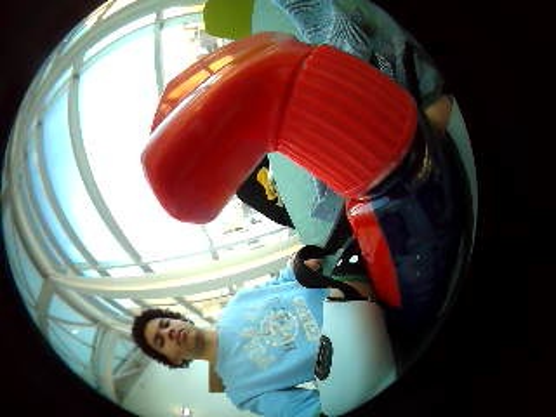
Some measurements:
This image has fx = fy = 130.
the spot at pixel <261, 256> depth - 1.72 meters
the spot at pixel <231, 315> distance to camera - 0.40 meters
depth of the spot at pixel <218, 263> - 1.58 meters
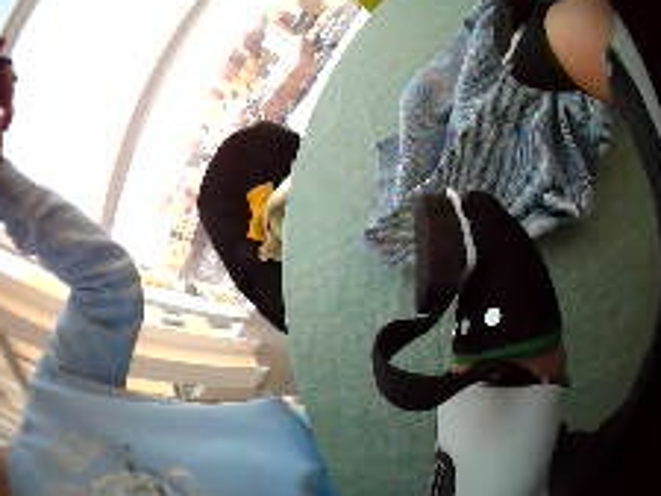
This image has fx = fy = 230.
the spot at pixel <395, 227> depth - 0.18 meters
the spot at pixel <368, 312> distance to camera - 0.22 meters
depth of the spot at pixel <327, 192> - 0.31 meters
